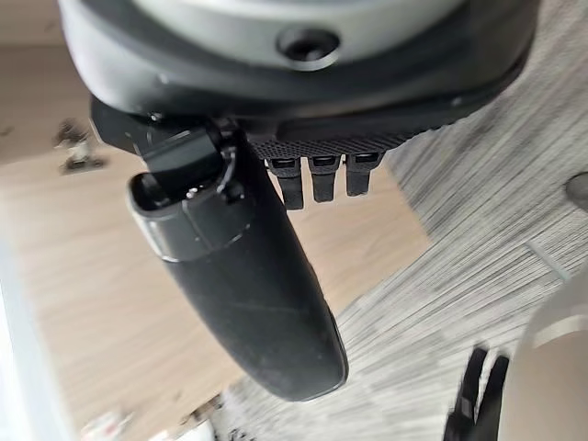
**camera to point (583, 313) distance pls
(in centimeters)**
14.4 centimeters

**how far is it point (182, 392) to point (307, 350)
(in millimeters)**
256 millimeters

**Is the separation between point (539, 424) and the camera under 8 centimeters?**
no

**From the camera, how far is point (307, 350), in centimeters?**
7.9 centimeters

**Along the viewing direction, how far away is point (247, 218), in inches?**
2.4 inches

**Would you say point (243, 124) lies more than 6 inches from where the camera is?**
no

